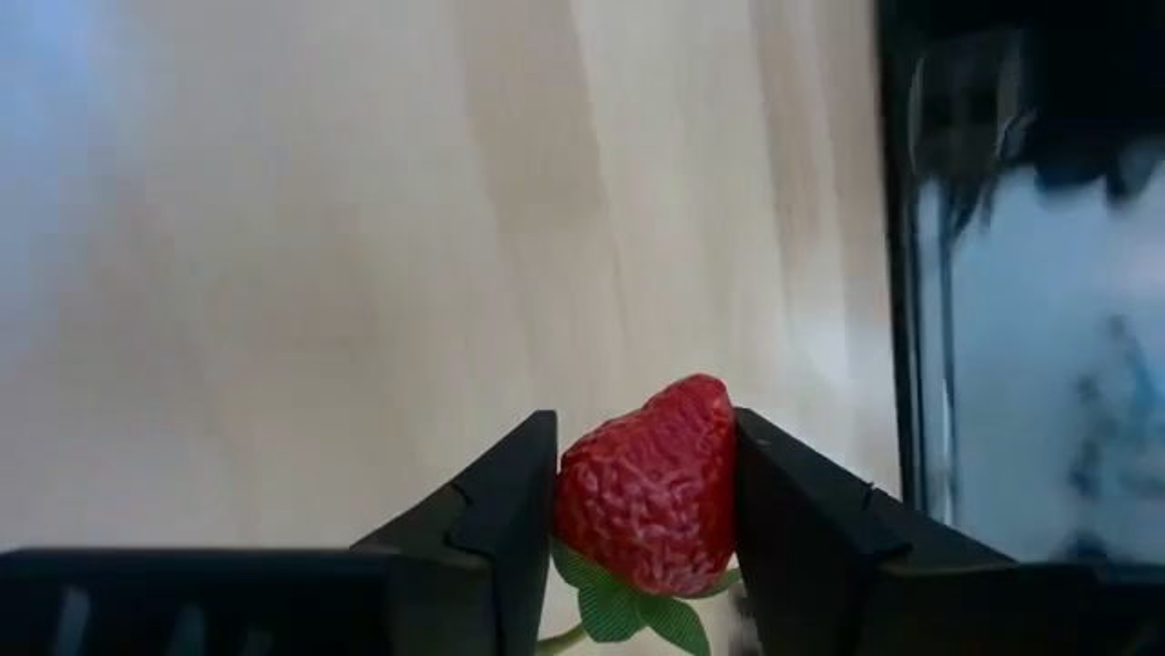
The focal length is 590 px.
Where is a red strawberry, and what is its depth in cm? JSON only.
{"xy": [645, 476], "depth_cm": 8.9}
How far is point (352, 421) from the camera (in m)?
0.168
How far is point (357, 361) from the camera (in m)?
0.167
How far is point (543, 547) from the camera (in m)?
0.084
